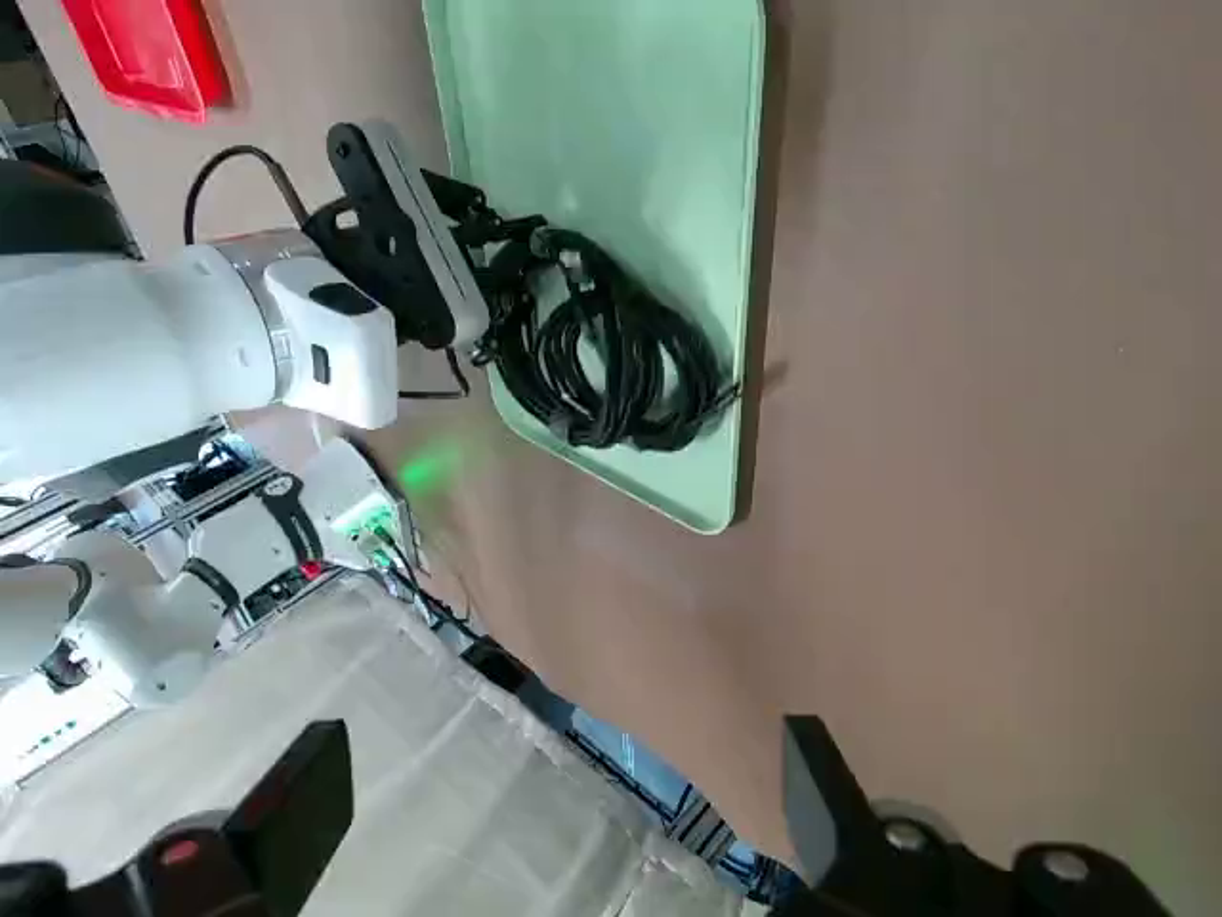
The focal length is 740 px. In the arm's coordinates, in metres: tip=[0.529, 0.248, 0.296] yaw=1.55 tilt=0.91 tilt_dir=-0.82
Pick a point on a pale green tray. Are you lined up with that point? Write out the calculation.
Pale green tray: pixel (611, 134)
Where the gripper would land if lowered straight down: (1051, 262)
Gap right in the picture ~ -0.258 m
Gap up in the picture ~ 0.005 m
Picture right, in the arm's axes = (cos(yaw), sin(yaw)) = (cos(1.55), sin(1.55)) = (0.021, 1.000)
Picture up, in the arm's axes = (-sin(yaw), cos(yaw)) = (-1.000, 0.021)
Move = gap right * picture right + gap up * picture up = -0.258 * (0.021, 1.000) + 0.005 * (-1.000, 0.021) = (-0.010, -0.258) m
New position = tip + move = (0.529, 0.248) + (-0.010, -0.258) = (0.519, -0.010) m
Length of the move = sqrt((-0.010)**2 + (-0.258)**2) = 0.258 m
Lined up (within 0.02 m)? 0.258 >= 0.02, so no
